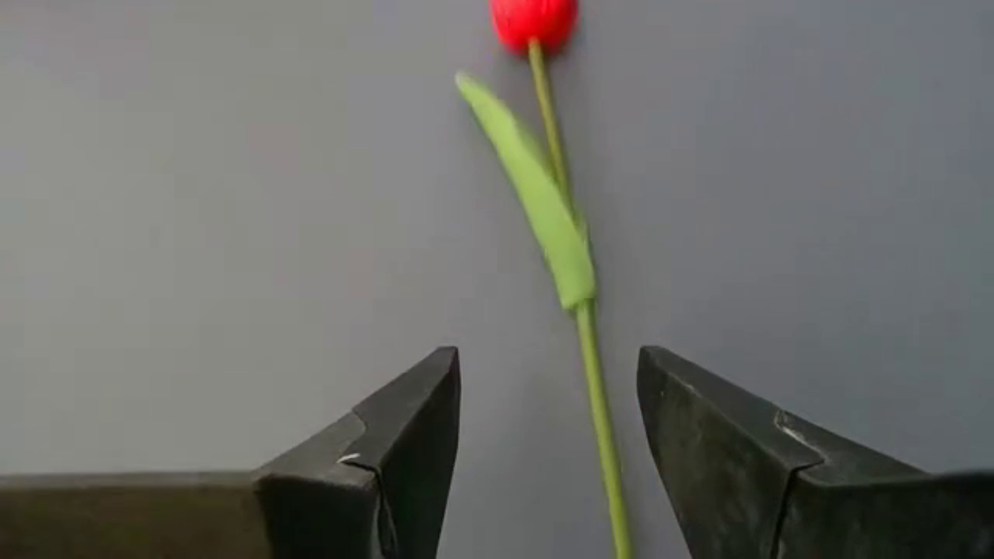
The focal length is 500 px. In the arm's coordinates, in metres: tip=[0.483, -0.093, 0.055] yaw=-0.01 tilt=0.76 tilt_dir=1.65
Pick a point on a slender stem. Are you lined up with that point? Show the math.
Slender stem: at (584, 311)
Going straight down, the gripper lands at: (549, 412)
Error right in the image ≈ 0.013 m
Error up in the image ≈ 0.031 m
Image right, in the arm's axes = (cos(yaw), sin(yaw)) = (cos(-0.01), sin(-0.01)) = (1.000, -0.010)
Image up, in the arm's axes = (-sin(yaw), cos(yaw)) = (0.010, 1.000)
Move = error right × image right + error up × image up = 0.013 × (1.000, -0.010) + 0.031 × (0.010, 1.000) = (0.013, 0.031) m
Goal = tip + move = (0.483, -0.093) + (0.013, 0.031) = (0.496, -0.062) m
Length of the move = √(0.013² + 0.031²) = 0.034 m
Lined up (within 0.02 m)? 0.034 ≥ 0.02, so no
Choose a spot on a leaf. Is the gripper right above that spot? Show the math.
Leaf: at (561, 235)
Going straight down, the gripper lands at: (549, 412)
Error right in the image ≈ 0.006 m
Error up in the image ≈ 0.055 m
Image right, in the arm's axes = (cos(yaw), sin(yaw)) = (cos(-0.01), sin(-0.01)) = (1.000, -0.010)
Image up, in the arm's axes = (-sin(yaw), cos(yaw)) = (0.010, 1.000)
Move = error right × image right + error up × image up = 0.006 × (1.000, -0.010) + 0.055 × (0.010, 1.000) = (0.007, 0.055) m
Goal = tip + move = (0.483, -0.093) + (0.007, 0.055) = (0.490, -0.038) m
Length of the move = √(0.007² + 0.055²) = 0.055 m
Lined up (within 0.02 m)? 0.055 ≥ 0.02, so no
